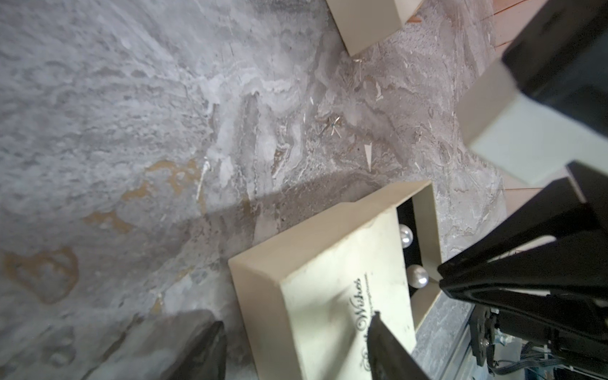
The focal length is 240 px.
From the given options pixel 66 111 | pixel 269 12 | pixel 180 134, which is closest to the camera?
pixel 66 111

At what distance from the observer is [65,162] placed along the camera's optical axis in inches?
2.62

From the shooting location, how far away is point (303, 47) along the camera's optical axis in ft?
0.435

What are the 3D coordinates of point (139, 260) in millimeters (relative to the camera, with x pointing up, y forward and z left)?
(-22, 78, 54)

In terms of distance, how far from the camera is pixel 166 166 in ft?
0.276

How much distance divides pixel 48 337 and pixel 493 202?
569 mm

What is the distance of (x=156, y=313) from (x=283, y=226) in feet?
0.196

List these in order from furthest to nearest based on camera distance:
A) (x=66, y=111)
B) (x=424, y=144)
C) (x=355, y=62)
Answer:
(x=424, y=144) > (x=355, y=62) > (x=66, y=111)

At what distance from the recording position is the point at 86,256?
69mm

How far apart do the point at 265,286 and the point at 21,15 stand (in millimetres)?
98

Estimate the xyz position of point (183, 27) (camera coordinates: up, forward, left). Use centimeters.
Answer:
(5.7, 9.0, 4.6)

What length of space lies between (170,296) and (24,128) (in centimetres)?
6.1

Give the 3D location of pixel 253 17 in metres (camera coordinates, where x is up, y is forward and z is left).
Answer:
(0.075, 0.112, 0.023)

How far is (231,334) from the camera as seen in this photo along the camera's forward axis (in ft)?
0.323

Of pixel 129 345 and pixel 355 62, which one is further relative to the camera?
pixel 355 62

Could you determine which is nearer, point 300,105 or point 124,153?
point 124,153

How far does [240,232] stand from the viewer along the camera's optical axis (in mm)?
103

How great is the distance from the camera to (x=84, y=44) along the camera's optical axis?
0.230 feet

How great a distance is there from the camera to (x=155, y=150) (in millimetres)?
82

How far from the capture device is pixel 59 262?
6.5 centimetres

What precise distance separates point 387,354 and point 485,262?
107mm

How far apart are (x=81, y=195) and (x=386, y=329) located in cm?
10.5

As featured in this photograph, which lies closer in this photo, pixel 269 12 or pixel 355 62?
pixel 269 12
